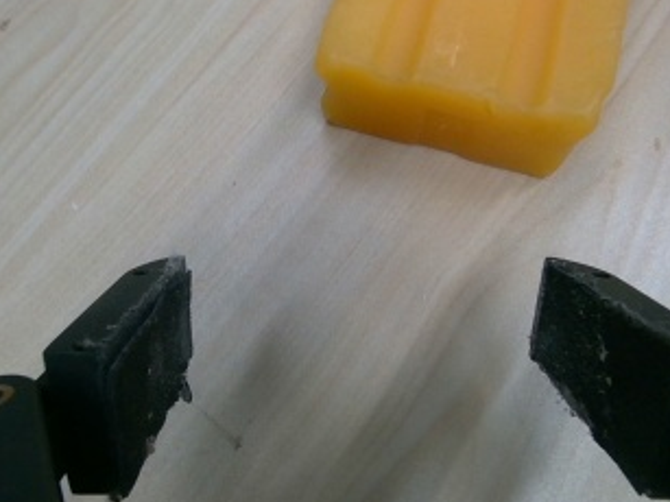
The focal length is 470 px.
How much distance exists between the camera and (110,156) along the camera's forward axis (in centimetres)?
14.5

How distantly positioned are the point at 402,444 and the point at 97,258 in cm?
10.0

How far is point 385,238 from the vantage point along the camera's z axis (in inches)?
5.28

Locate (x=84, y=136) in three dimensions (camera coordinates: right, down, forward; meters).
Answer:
(-0.080, -0.036, 0.147)

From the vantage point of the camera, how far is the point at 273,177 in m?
0.140

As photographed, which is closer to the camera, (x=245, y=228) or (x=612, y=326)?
(x=612, y=326)

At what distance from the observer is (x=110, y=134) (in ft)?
0.482

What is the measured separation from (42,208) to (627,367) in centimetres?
15.3

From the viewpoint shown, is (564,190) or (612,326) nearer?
(612,326)

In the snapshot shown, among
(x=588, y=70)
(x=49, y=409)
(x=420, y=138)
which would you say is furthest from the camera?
(x=420, y=138)

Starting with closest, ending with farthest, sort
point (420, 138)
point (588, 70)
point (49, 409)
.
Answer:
1. point (49, 409)
2. point (588, 70)
3. point (420, 138)

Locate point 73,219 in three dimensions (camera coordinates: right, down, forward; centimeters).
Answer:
(-7.9, -1.0, 13.9)

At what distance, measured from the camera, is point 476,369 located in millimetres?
123

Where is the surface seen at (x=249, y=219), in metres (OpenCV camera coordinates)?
(-0.025, -0.009, 0.137)

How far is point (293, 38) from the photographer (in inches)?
6.10

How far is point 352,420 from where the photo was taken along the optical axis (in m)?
0.121

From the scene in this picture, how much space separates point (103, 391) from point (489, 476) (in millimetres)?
95

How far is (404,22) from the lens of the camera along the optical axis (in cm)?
11.8

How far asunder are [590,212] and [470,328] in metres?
0.048

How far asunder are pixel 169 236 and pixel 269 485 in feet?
0.240

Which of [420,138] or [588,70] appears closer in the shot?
[588,70]

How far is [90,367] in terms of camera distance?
62mm
